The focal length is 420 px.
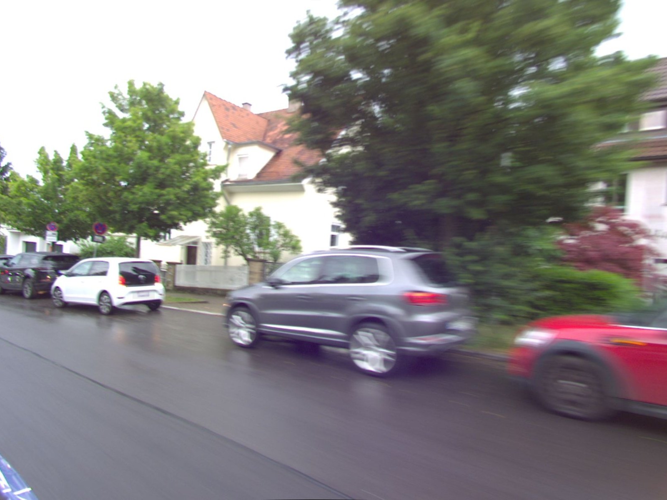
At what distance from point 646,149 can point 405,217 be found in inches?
235

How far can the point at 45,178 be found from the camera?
19.9 m

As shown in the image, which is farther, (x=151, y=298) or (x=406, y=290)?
(x=151, y=298)

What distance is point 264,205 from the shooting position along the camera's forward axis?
20.1 m

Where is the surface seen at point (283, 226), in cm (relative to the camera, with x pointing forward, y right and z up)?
(1768, -216, 99)

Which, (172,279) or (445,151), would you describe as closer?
(445,151)

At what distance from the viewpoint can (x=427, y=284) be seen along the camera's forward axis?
199 inches

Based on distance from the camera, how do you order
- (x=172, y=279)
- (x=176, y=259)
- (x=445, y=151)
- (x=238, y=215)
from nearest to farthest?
(x=445, y=151) → (x=238, y=215) → (x=172, y=279) → (x=176, y=259)

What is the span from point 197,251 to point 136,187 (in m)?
7.01

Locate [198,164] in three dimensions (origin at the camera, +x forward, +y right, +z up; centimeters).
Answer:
(1609, -528, 324)

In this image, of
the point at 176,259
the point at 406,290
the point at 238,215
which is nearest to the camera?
the point at 406,290

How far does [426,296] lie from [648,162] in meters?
5.22

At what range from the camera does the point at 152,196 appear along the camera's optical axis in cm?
1369

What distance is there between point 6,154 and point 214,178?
119 feet

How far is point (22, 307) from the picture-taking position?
12.3 meters

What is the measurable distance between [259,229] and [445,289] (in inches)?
506

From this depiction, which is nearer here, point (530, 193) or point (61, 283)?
point (530, 193)

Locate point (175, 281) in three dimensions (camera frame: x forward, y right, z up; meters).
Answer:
(19.80, -7.65, -1.49)

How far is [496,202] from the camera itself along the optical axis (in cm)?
690

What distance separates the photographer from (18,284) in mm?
14153

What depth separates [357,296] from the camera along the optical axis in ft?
18.2

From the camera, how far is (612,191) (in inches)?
306

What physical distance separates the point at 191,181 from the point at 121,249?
13283mm
